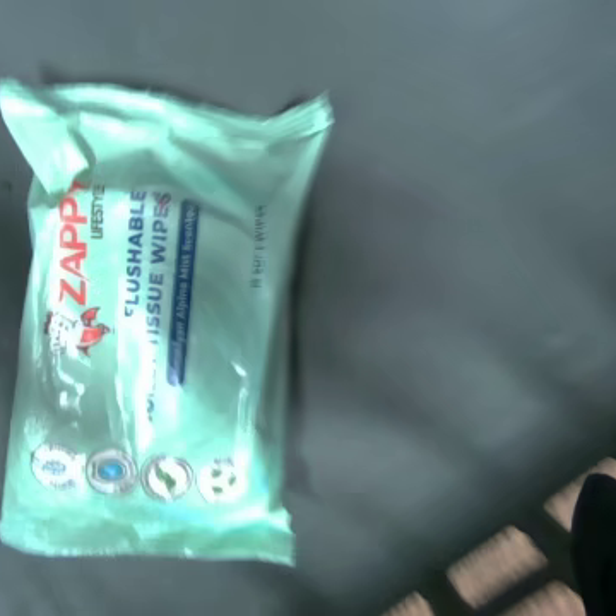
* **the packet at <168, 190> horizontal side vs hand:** Left.
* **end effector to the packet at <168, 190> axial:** 0.073 m.
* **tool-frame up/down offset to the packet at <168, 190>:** Up 0.036 m.
